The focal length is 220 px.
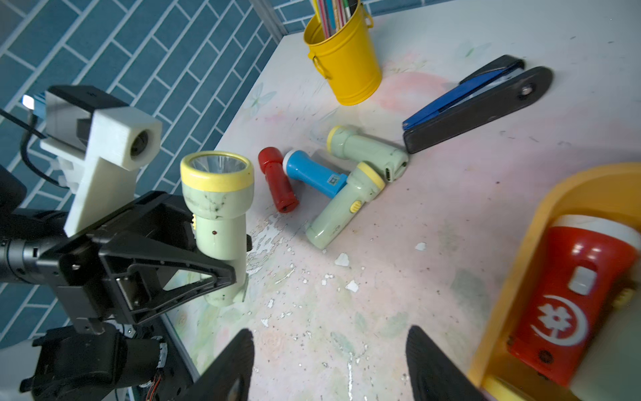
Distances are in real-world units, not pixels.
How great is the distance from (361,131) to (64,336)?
1.599 feet

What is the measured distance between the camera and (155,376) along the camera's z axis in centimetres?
37.0

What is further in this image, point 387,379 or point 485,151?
point 485,151

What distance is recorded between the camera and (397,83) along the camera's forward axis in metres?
0.39

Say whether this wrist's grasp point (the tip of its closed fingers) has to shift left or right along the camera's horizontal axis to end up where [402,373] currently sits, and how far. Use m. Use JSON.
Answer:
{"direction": "right", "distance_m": 0.081}

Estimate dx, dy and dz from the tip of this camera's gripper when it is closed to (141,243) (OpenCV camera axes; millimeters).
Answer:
(-124, -27, 58)

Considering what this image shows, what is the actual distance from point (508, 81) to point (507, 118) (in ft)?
0.14

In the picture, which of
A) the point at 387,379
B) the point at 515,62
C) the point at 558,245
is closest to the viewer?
the point at 558,245

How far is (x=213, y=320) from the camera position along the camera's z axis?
377mm

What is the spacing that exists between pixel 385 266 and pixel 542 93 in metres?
0.26

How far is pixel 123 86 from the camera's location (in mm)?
488

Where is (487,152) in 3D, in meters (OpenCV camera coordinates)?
(0.200, -0.060, 0.272)

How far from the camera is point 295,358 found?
28.6cm

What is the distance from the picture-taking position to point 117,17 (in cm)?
45.1

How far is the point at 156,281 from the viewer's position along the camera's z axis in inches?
6.61

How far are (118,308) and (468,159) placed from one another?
0.37 m

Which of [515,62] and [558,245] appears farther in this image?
[515,62]

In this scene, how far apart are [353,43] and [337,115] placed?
0.382ft

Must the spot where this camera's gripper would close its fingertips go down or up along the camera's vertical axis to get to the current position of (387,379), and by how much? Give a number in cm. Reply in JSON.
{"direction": "down", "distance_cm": 11.5}

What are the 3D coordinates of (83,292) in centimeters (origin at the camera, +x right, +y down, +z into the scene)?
(-14.8, 4.9, 13.9)

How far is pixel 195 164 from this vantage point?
151 millimetres

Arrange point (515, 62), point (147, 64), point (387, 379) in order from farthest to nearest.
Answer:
point (147, 64) → point (515, 62) → point (387, 379)

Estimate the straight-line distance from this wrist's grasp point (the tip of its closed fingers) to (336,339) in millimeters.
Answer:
202

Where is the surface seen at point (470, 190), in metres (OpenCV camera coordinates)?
(0.174, -0.017, 0.264)

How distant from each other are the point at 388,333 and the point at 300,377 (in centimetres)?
12.1

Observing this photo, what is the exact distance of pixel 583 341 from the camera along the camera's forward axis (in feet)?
0.52

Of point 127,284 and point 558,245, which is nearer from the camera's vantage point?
point 127,284
